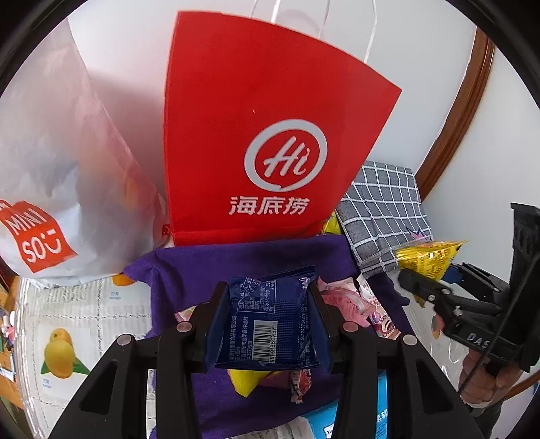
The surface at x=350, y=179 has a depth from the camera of 0.25 metres.
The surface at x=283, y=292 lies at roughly 0.11 metres from the camera.
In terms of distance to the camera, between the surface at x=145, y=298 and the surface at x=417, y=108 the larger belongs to the surface at x=417, y=108.
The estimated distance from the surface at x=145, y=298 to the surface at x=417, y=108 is 0.64 metres.
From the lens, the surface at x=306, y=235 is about 0.32 metres away.
